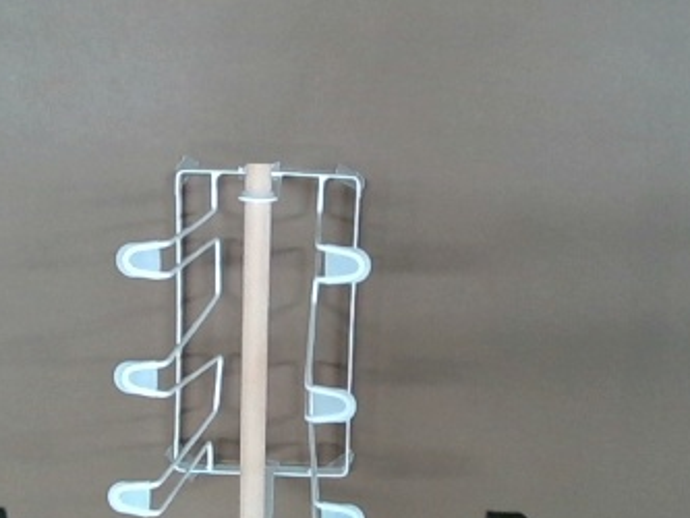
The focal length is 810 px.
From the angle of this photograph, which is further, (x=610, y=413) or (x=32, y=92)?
(x=610, y=413)

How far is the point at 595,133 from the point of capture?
597 millimetres

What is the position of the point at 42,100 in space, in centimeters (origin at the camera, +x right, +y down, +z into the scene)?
(-22.0, -11.6, 57.1)

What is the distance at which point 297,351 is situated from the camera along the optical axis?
60.8 cm

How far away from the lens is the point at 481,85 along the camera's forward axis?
587 millimetres

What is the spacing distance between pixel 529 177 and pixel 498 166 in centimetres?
2.4

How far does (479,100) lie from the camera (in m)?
0.589

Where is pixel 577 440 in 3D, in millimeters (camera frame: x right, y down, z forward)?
(179, 140, 632)

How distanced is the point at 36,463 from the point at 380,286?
11.83 inches

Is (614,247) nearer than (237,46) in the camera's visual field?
No

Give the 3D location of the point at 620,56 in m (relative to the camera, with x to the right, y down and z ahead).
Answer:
(0.198, -0.146, 0.589)

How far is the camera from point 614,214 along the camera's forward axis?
1.991 feet

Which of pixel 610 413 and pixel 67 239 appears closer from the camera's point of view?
pixel 67 239

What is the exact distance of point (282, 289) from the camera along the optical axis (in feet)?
1.967

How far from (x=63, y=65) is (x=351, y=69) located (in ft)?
0.684

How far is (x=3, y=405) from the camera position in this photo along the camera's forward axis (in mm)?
604

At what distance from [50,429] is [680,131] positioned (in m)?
0.524

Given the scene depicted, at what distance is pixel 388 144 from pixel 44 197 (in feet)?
0.843

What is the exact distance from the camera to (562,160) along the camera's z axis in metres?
0.599

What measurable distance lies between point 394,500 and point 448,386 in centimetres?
10.1

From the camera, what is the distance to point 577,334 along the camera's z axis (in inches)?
24.38
